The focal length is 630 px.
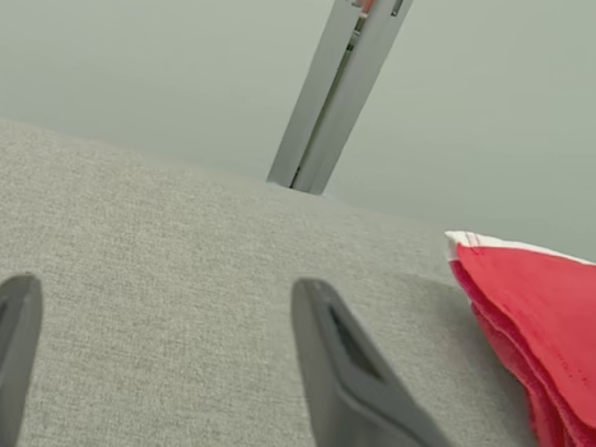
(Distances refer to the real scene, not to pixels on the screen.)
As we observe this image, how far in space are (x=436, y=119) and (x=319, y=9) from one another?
0.640 feet

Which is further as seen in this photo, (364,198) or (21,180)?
(364,198)

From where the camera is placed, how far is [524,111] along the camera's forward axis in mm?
805

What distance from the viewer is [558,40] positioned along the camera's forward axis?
0.769 meters

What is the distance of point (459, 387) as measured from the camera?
32.2cm

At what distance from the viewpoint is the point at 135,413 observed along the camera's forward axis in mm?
230

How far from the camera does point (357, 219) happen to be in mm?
469

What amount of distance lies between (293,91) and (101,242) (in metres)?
0.477

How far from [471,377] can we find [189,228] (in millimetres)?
168

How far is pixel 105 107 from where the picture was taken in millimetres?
725

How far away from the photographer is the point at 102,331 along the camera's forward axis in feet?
0.848

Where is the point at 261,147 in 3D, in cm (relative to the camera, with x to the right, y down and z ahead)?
(-4.5, -9.5, 77.9)

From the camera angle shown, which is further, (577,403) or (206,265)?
(206,265)

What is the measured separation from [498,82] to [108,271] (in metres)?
0.608

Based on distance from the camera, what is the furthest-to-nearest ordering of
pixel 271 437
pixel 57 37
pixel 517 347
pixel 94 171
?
pixel 57 37 > pixel 94 171 > pixel 517 347 > pixel 271 437

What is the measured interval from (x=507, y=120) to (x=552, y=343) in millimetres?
542

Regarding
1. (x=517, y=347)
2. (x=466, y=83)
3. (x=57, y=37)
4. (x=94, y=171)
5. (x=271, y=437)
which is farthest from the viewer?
(x=466, y=83)

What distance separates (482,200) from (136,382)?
0.685 metres

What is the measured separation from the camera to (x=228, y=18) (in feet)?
2.294

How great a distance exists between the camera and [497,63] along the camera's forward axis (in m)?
0.772

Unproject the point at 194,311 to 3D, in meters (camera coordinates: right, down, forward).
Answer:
(-0.049, 0.042, 0.294)

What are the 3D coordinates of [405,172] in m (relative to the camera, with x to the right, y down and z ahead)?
(0.128, -0.063, 0.826)

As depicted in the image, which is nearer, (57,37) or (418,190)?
(57,37)
